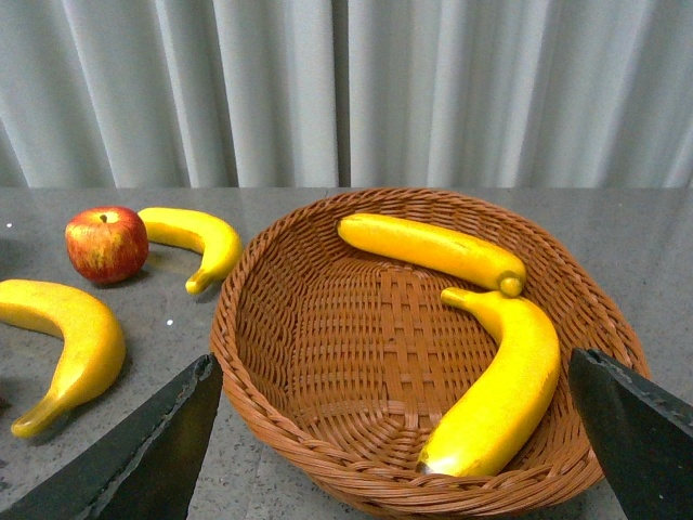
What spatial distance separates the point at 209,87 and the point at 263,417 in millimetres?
557

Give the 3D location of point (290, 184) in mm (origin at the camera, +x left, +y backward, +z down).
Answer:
(91, -694, -130)

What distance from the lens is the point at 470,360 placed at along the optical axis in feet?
1.013

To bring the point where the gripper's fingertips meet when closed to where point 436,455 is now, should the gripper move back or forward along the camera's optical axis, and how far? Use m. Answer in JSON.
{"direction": "forward", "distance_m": 0.106}

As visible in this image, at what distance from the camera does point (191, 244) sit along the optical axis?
18.36 inches

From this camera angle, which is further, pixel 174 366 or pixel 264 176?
pixel 264 176

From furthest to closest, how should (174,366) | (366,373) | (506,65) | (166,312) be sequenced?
(506,65) > (166,312) > (174,366) > (366,373)

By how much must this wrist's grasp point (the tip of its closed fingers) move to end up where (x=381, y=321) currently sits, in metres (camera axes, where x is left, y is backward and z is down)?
(-0.020, -0.248, 0.023)

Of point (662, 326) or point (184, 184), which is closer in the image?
point (662, 326)

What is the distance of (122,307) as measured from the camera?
39.1 cm

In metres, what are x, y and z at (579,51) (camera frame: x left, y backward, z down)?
(-0.311, -0.570, -0.286)

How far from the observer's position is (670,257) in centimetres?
45.8

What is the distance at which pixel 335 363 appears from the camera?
12.11 inches

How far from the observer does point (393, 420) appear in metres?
0.266

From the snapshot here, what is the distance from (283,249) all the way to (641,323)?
31.4 centimetres

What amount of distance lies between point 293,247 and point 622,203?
0.477 m

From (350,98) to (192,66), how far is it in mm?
223

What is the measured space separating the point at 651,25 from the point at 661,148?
6.86 inches

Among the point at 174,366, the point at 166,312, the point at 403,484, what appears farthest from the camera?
the point at 166,312

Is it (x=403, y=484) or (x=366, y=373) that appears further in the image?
(x=366, y=373)

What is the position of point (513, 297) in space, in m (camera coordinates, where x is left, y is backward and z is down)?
(-0.127, -0.327, 0.024)

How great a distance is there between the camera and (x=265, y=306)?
0.328 meters

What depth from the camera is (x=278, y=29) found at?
57.9cm

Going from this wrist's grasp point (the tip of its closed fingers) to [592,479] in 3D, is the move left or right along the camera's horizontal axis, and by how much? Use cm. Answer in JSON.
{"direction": "right", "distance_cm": 9.2}

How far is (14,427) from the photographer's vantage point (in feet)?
0.848

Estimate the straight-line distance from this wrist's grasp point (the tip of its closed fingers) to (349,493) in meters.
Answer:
0.104

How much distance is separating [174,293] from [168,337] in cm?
6.5
